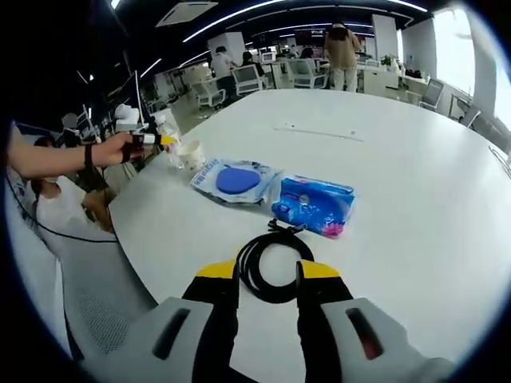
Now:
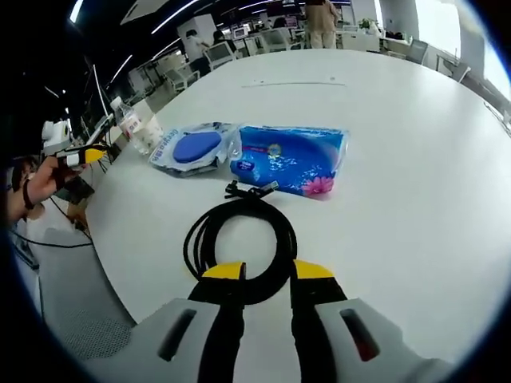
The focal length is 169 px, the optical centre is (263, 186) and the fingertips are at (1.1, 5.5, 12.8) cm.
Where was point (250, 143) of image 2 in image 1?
[287, 191]
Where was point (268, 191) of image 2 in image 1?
[300, 230]
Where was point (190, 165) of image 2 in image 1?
[234, 198]
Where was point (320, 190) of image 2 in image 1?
[334, 232]
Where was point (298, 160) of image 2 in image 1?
[321, 209]
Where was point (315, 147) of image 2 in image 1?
[334, 201]
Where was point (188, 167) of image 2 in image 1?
[232, 199]
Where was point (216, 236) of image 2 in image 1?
[259, 259]
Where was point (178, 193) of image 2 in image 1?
[222, 218]
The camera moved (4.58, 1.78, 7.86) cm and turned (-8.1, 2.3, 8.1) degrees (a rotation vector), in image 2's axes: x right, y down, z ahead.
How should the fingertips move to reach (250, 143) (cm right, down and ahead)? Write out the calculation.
In image 1: (287, 191)
Lens distortion: small
Corrected for the turn = (287, 191) rotated by (8.1, -2.3, -8.1) degrees = (279, 164)
Parallax in x = 279 - 250 = 29 px
Pixels from centre = 279 - 263 = 16 px
Depth = (focal length * move right - pixels from centre * move ahead) / parallax = (169 * 4.58 - 16 * 7.86) / 29 = (774.02 - 125.76) / 29 = 648.26 / 29 = 22.4 cm
Right of the camera ≈ -1.8 cm
Down from the camera ≈ -5.9 cm
From the fingertips = (right, down, depth) - fingertips = (-1.8, -5.9, 22.4) - (1.1, 5.5, 12.8) = (-2.9, -11.4, 9.6) cm
Would closing now pinch that exact spot? no
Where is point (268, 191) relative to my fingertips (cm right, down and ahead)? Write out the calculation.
In image 1: (300, 230)
Lens distortion: too large to triangulate
Estimated depth ≈ 16.8 cm
Right of the camera = (x - centre x) * depth / focal length = (268 - 263) * 16.8 / 169 = 0.5 cm
Down from the camera = (y - centre y) * depth / focal length = (191 - 186) * 16.8 / 169 = 0.5 cm
From the fingertips = (right, down, depth) - fingertips = (0.5, 0.5, 16.8) - (1.1, 5.5, 12.8) = (-0.6, -5.0, 4.0) cm
Would closing now pinch that exact spot? no
